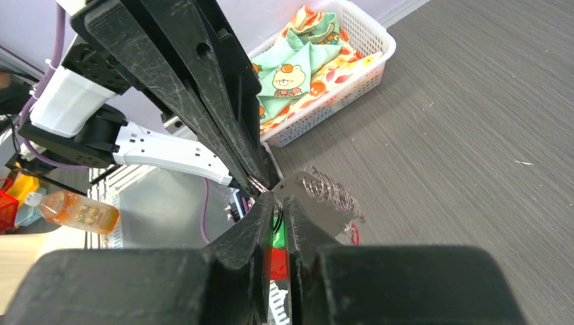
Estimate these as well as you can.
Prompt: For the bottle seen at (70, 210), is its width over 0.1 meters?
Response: No.

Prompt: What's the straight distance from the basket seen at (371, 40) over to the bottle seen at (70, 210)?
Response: 0.781 meters.

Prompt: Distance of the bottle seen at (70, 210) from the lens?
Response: 0.681 meters.

